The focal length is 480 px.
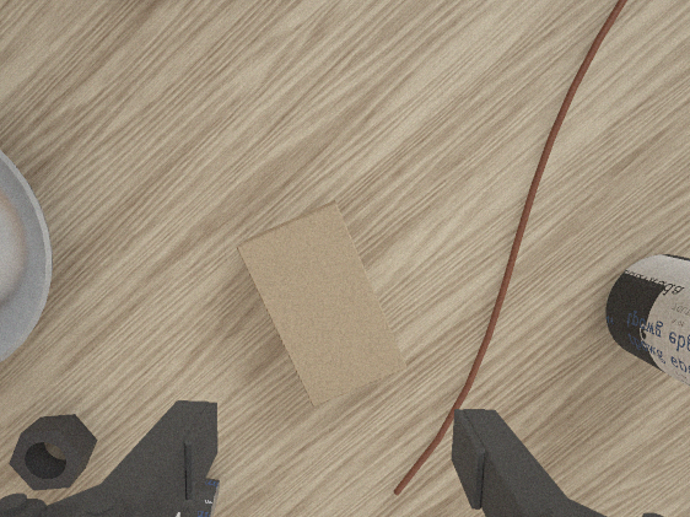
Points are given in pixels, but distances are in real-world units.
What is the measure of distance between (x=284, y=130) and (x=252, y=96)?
0.026m

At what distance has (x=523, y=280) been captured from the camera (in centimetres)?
29.8

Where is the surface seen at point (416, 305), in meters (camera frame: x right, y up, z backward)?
(0.045, -0.029, -0.297)

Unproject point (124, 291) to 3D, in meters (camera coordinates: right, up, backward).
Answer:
(-0.134, -0.020, -0.288)

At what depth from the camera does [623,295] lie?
284mm

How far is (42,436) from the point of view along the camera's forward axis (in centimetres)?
28.0

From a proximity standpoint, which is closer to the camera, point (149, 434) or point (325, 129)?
point (149, 434)

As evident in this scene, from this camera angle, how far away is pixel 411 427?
311 millimetres

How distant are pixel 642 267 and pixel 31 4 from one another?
0.376 meters

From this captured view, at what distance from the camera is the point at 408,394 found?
30.7cm

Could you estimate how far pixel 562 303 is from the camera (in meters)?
0.301

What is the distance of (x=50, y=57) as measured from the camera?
0.870 ft

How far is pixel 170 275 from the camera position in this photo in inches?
11.33

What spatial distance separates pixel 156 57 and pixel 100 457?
0.251m

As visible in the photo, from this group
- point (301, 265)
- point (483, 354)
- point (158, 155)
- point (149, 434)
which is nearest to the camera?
point (149, 434)

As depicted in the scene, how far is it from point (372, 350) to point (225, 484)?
0.478ft

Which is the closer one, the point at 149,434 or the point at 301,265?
the point at 149,434
